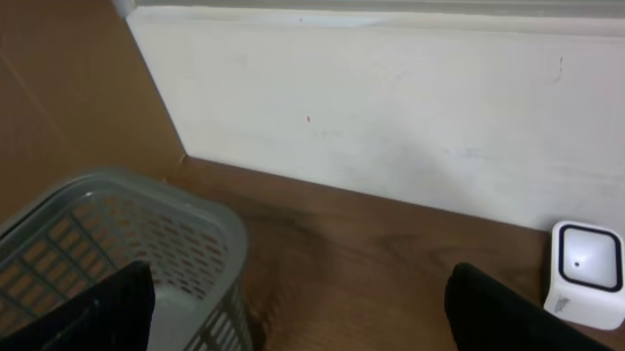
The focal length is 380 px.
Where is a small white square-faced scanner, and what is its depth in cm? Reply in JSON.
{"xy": [587, 300], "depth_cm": 49.6}
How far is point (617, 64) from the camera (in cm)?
43.7
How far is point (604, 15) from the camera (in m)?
0.427
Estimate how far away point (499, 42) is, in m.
0.475
